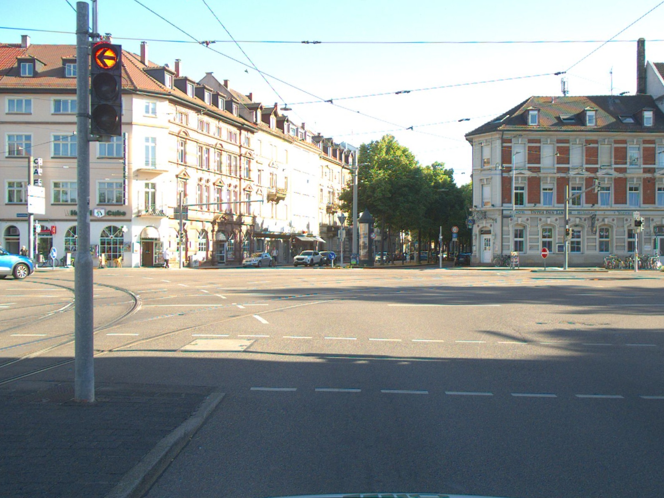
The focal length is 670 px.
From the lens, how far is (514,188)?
5805 cm

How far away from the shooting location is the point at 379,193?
65.9 meters

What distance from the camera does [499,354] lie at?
941 cm

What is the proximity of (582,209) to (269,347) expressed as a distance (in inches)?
2070

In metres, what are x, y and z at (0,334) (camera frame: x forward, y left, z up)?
(11.08, 5.36, -1.31)

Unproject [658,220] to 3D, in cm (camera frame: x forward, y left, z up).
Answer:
(5695, -2831, 235)

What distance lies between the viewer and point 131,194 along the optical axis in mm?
57940

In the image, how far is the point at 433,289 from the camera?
2244 centimetres

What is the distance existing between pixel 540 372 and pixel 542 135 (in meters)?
52.6

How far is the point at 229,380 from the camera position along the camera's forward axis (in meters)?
7.49

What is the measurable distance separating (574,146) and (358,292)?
141ft

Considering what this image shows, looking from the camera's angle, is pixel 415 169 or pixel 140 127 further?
pixel 415 169

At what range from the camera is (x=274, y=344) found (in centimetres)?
989

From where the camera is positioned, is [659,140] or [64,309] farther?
[659,140]

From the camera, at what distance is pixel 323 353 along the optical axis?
9206mm

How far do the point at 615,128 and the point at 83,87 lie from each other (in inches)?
2283

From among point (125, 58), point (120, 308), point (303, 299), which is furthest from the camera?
point (303, 299)

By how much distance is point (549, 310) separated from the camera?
619 inches

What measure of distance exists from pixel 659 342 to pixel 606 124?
51.6 m

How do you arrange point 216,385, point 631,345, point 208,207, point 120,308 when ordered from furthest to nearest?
1. point 208,207
2. point 120,308
3. point 631,345
4. point 216,385

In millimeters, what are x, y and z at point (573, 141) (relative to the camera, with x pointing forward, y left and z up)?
(57131, -20910, 8849)

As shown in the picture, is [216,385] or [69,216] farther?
[69,216]

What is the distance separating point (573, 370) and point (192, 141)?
58826 millimetres
